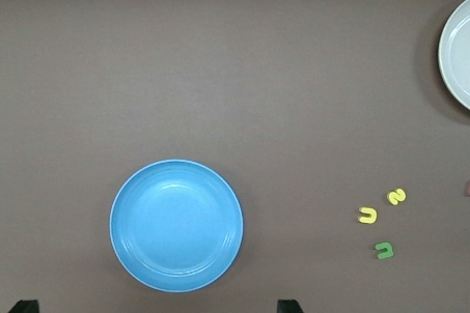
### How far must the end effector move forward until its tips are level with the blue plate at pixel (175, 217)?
~0.443m

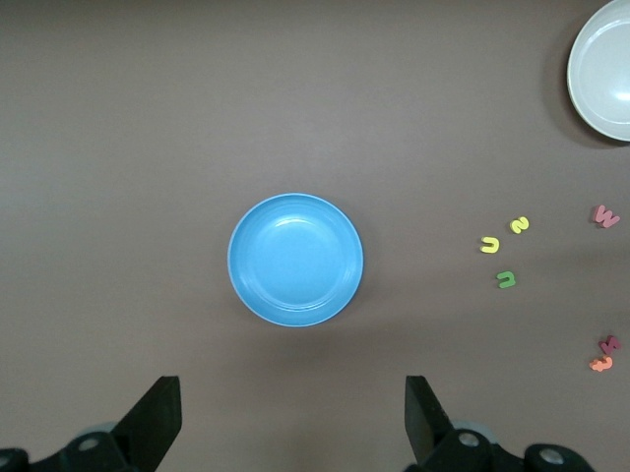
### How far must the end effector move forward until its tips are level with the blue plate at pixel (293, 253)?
~0.410m

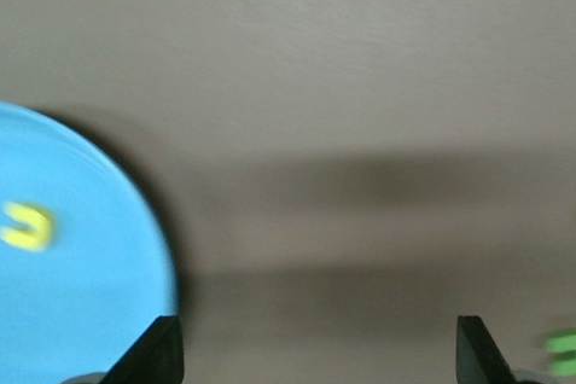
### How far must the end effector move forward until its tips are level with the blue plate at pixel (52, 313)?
~0.098m

